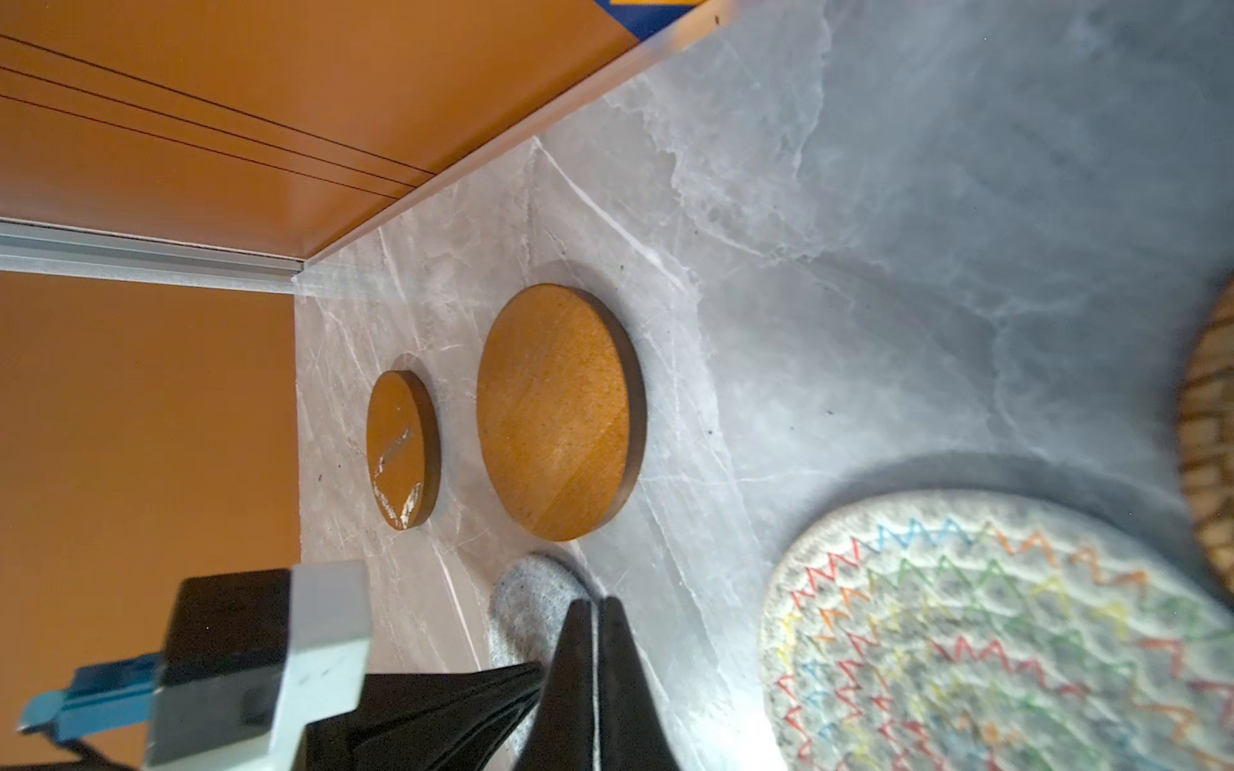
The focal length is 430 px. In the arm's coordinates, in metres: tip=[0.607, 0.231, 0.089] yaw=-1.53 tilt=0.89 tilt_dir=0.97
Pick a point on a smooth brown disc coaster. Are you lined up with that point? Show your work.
Smooth brown disc coaster: at (559, 387)
Where the gripper would land, going straight down: (741, 537)
Error right in the picture ≈ -0.079 m
Error up in the picture ≈ 0.046 m
Picture right, in the arm's axes = (cos(yaw), sin(yaw)) = (cos(-1.53), sin(-1.53)) = (0.041, -0.999)
Picture up, in the arm's axes = (-sin(yaw), cos(yaw)) = (0.999, 0.041)
Move = error right × picture right + error up × picture up = -0.079 × (0.041, -0.999) + 0.046 × (0.999, 0.041) = (0.043, 0.081) m
New position = tip + move = (0.607, 0.231) + (0.043, 0.081) = (0.650, 0.312) m
Distance to move = √(0.043² + 0.081²) = 0.092 m
Lined up (within 0.02 m)? 0.092 ≥ 0.02, so no
